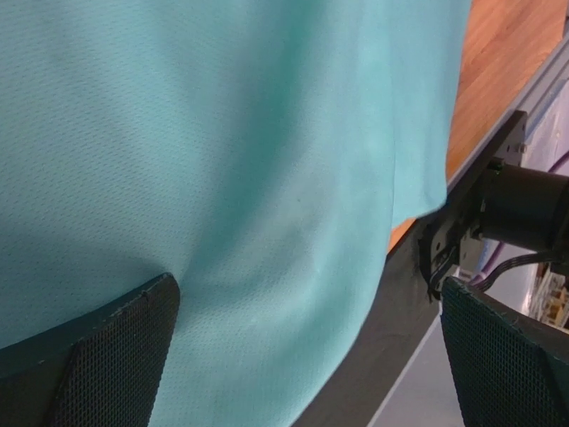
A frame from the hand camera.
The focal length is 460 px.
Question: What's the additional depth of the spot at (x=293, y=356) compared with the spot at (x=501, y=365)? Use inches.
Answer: 3.9 inches

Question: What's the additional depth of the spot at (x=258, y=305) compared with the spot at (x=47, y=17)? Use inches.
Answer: 2.8 inches

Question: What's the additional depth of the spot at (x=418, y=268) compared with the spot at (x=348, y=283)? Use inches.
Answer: 4.2 inches

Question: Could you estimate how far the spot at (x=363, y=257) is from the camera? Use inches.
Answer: 8.5 inches

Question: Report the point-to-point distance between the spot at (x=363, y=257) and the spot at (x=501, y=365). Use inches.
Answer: 4.7 inches

